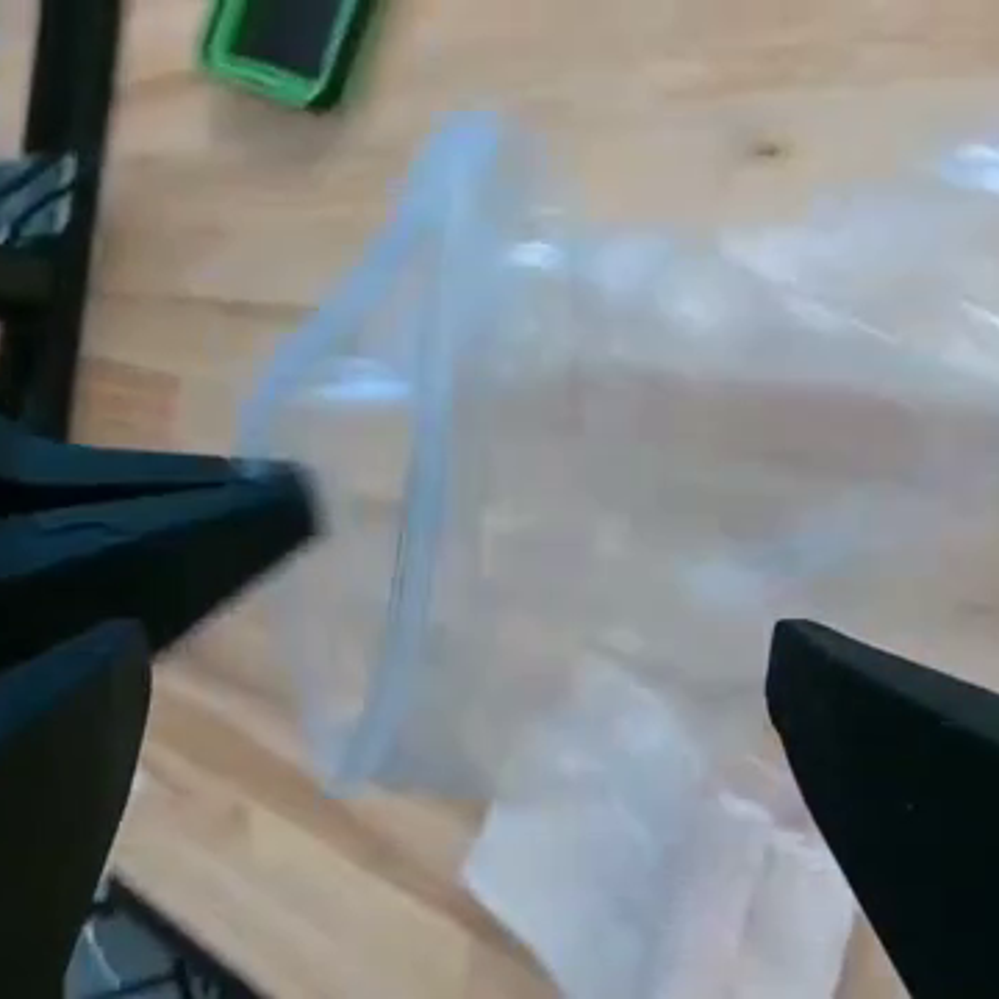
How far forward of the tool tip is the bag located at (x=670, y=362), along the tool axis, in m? 0.241m
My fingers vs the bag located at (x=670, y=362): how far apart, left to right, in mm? right: 101mm
